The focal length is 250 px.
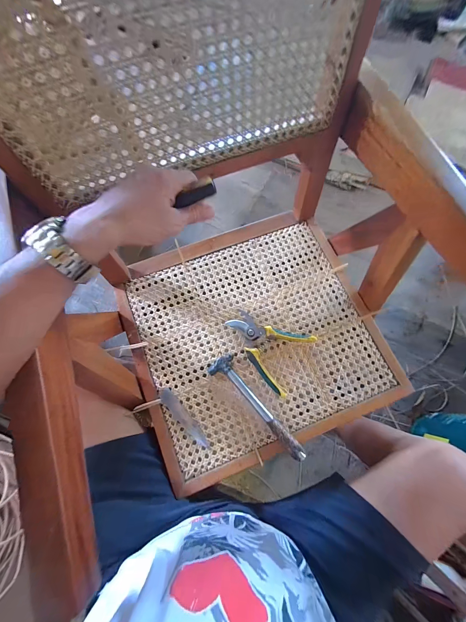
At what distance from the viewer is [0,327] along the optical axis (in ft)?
0.738

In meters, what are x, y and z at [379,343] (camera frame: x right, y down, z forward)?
(0.311, 0.070, 0.523)

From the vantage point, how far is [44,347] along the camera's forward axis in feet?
0.871

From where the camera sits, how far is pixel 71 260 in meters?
0.228

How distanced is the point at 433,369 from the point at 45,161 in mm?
1271

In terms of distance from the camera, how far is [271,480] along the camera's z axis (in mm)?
815

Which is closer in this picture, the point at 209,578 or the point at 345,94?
the point at 209,578

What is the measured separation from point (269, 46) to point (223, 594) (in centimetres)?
57.1

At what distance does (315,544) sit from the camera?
425 mm

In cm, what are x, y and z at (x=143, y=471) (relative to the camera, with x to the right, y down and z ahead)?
(-17.5, 31.1, 47.8)

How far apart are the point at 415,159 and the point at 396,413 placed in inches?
35.80

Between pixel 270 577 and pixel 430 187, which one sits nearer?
pixel 270 577

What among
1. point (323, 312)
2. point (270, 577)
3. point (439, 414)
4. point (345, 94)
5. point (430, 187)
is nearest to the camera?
point (270, 577)

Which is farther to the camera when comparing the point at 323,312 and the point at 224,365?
the point at 323,312

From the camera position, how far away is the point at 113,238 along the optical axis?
0.244m

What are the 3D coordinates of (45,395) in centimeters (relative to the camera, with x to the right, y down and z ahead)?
(-18.7, 8.4, 24.5)

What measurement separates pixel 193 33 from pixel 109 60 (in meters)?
0.093

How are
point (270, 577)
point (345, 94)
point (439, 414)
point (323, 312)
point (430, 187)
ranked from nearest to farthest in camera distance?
point (270, 577) → point (430, 187) → point (345, 94) → point (323, 312) → point (439, 414)

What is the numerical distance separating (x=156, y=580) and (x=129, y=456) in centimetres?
26.8

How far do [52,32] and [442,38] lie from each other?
2.514 m

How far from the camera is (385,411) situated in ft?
2.971

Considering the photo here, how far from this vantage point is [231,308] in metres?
0.541

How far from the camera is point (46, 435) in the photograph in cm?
23.5
